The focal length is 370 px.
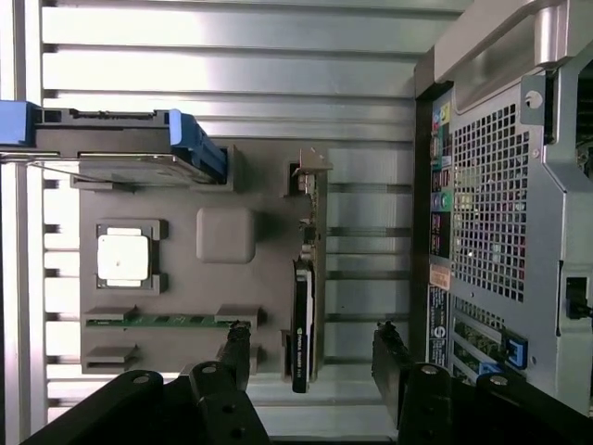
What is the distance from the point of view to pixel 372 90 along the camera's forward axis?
329 millimetres

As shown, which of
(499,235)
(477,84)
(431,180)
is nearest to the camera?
(499,235)

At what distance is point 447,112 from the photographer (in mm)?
286

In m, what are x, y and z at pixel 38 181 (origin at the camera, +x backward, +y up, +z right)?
(-0.323, 0.041, -0.230)

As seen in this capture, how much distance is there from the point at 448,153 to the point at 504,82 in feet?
0.236

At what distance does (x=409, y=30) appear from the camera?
32.8cm

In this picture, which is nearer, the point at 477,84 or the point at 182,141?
the point at 182,141

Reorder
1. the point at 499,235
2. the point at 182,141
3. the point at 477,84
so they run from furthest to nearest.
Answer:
1. the point at 477,84
2. the point at 499,235
3. the point at 182,141

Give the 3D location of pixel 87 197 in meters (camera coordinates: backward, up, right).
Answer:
(-0.319, 0.026, -0.183)

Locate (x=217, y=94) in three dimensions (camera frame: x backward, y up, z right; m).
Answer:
(-0.326, 0.119, -0.070)

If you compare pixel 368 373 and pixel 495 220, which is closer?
pixel 495 220

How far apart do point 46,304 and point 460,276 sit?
1.161ft

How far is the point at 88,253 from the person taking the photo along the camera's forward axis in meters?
0.319

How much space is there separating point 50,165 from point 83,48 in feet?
0.609

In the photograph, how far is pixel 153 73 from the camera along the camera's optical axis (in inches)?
12.77

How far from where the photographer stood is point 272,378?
0.335 metres

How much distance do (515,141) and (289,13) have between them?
228 millimetres

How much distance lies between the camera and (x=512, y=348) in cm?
20.3

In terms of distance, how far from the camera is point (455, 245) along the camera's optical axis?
273 millimetres

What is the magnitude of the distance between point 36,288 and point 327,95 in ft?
1.034

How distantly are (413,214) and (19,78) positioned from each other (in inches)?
14.51

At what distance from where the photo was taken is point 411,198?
333 millimetres

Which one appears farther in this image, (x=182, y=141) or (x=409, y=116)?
(x=409, y=116)
